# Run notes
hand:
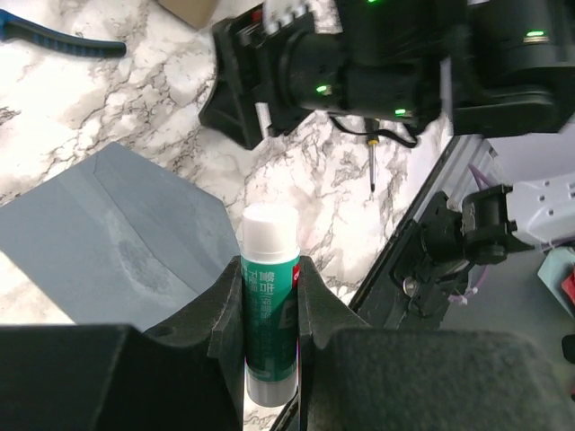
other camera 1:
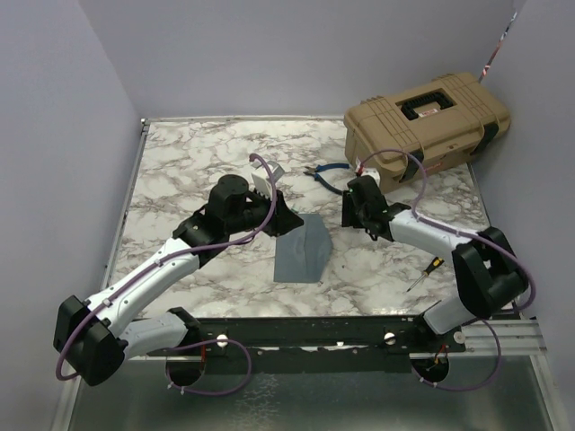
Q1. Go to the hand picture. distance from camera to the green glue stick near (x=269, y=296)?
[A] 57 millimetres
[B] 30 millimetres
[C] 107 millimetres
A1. [C] 107 millimetres

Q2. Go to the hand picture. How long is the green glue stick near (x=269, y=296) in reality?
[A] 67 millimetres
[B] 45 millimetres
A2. [A] 67 millimetres

